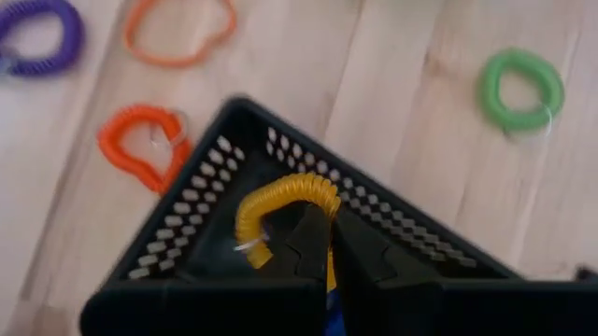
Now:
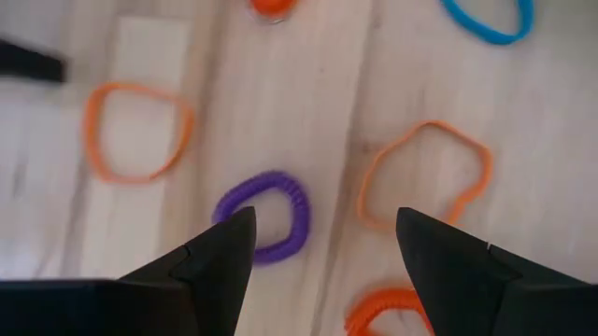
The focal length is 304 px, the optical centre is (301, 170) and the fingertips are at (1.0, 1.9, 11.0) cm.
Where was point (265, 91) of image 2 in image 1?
out of view
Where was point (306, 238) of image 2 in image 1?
[76, 59]
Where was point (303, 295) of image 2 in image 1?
[69, 113]
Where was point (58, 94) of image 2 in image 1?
out of view
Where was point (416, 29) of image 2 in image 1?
out of view
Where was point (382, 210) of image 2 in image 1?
[148, 45]
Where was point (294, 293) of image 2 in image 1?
[61, 110]
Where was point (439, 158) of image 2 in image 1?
[202, 9]
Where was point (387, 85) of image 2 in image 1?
out of view
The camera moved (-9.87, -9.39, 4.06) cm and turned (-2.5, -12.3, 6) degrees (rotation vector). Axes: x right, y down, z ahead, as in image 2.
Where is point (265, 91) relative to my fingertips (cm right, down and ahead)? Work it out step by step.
In image 1: out of view, so can't triangulate
Depth by eye: about 15.5 cm
Right of the camera = (x - centre x) * depth / focal length = (265 - 301) * 15.5 / 304 = -1.8 cm
Down from the camera = (y - centre y) * depth / focal length = (91 - 170) * 15.5 / 304 = -4.0 cm
Offset = (right, down, depth) - fingertips = (-1.8, -4.0, 15.5) - (1.0, 1.9, 11.0) = (-2.8, -5.9, 4.5) cm
Between the fingers? no
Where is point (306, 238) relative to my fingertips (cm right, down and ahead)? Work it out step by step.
In image 1: (76, 59)
Lens distortion: small
With the camera's turn undone = (76, 59) rotated by (2.5, 12.3, -6) degrees = (153, 77)
Disparity in y = 77 - 238 = -161 px
Pixels from centre = 77 - 170 = -93 px
Depth = (focal length * move down - pixels from centre * move ahead) / disparity = (304 * (-9.39) - (-93) * 4.06) / (-161) = (-2854.56 - (-377.58)) / (-161) = -2476.98 / (-161) = 15.4 cm
Right of the camera = (x - centre x) * depth / focal length = (306 - 301) * 15.4 / 304 = 0.3 cm
Down from the camera = (y - centre y) * depth / focal length = (238 - 170) * 15.4 / 304 = 3.4 cm
Offset = (right, down, depth) - fingertips = (0.3, 3.4, 15.4) - (1.0, 1.9, 11.0) = (-0.7, 1.5, 4.4) cm
Between the fingers? no
